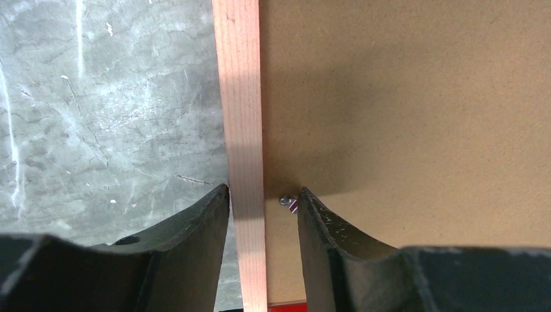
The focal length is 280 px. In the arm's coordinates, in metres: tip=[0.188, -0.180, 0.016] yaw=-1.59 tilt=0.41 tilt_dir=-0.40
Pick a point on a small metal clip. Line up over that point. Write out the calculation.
Small metal clip: at (290, 201)
Spot straight below the gripper: (262, 189)
Offset right in the picture ≈ 0.016 m
Offset up in the picture ≈ -0.013 m
Picture right, in the arm's axes = (cos(yaw), sin(yaw)) = (cos(-1.59), sin(-1.59)) = (-0.019, -1.000)
Picture up, in the arm's axes = (-sin(yaw), cos(yaw)) = (1.000, -0.019)
Move = offset right × picture right + offset up × picture up = 0.016 × (-0.019, -1.000) + (-0.013) × (1.000, -0.019) = (-0.013, -0.016) m
Goal = tip + move = (0.188, -0.180) + (-0.013, -0.016) = (0.175, -0.196) m
Length of the move = √((-0.013)² + (-0.016)²) = 0.021 m
Lined up to begin with (within 0.02 m)? 0.021 ≥ 0.02, so no
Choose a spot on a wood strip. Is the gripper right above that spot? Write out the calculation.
Wood strip: at (236, 12)
Spot straight below the gripper: (262, 189)
Offset right in the picture ≈ -0.009 m
Offset up in the picture ≈ 0.085 m
Picture right, in the arm's axes = (cos(yaw), sin(yaw)) = (cos(-1.59), sin(-1.59)) = (-0.019, -1.000)
Picture up, in the arm's axes = (-sin(yaw), cos(yaw)) = (1.000, -0.019)
Move = offset right × picture right + offset up × picture up = -0.009 × (-0.019, -1.000) + 0.085 × (1.000, -0.019) = (0.085, 0.007) m
Goal = tip + move = (0.188, -0.180) + (0.085, 0.007) = (0.273, -0.173) m
Length of the move = √(0.085² + 0.007²) = 0.085 m
Lined up (within 0.02 m)? 0.085 ≥ 0.02, so no
